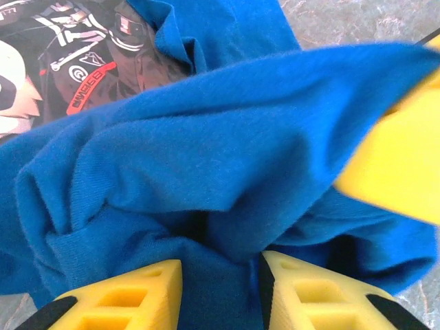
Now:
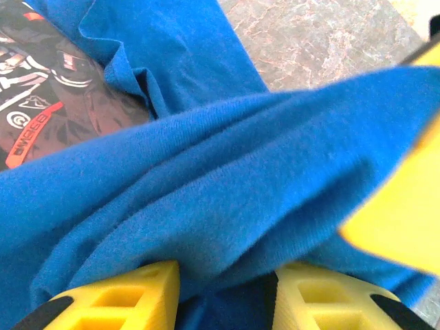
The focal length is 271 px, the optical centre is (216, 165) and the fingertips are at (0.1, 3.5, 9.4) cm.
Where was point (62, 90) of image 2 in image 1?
[116, 51]
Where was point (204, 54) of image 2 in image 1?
[251, 27]
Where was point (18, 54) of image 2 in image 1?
[81, 11]
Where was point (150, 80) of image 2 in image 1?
[197, 50]
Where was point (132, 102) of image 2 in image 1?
[177, 69]
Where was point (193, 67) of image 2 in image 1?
[240, 38]
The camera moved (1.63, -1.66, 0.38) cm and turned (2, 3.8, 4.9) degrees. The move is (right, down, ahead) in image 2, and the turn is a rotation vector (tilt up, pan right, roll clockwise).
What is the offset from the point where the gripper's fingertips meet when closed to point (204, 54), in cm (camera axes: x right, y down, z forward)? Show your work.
Match in image 1: (251, 27)
Lens distortion: small
With the camera's turn undone = (251, 27) rotated by (-2, -3.8, -4.9) degrees = (221, 38)
Shift in x = 221 − 204 = 17 px
Pixels from centre = 221 − 216 = 5 px
Depth = (focal length × move right − pixels from centre × move ahead) / shift = (271 × 1.63 − 5 × 0.38) / 17 = (441.73 − 1.9) / 17 = 439.83 / 17 = 25.9 cm
Right of the camera = (x − centre x) × depth / focal length = (204 − 216) × 25.9 / 271 = -1.1 cm
Down from the camera = (y − centre y) × depth / focal length = (54 − 165) × 25.9 / 271 = -10.6 cm
Offset = (right, down, depth) − fingertips = (-1.1, -10.6, 25.9) − (0.1, 3.5, 9.4) = (-1.2, -14.1, 16.5) cm
Would the fingertips close on that exact spot? no
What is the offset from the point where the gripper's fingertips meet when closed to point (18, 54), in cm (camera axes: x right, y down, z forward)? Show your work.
Match in image 1: (81, 11)
Lens distortion: small
With the camera's turn undone = (81, 11) rotated by (-2, -3.8, -4.9) degrees = (48, 31)
Shift in x = 48 − 18 = 30 px
Pixels from centre = 48 − 216 = -168 px
Depth = (focal length × move right − pixels from centre × move ahead) / shift = (271 × 1.63 − (-168) × 0.38) / 30 = (441.73 − (-63.84)) / 30 = 505.57 / 30 = 16.9 cm
Right of the camera ≈ -12.5 cm
Down from the camera ≈ -7.0 cm
Offset = (right, down, depth) − fingertips = (-12.5, -7.0, 16.9) − (0.1, 3.5, 9.4) = (-12.6, -10.5, 7.5) cm
Would the fingertips close on that exact spot? no
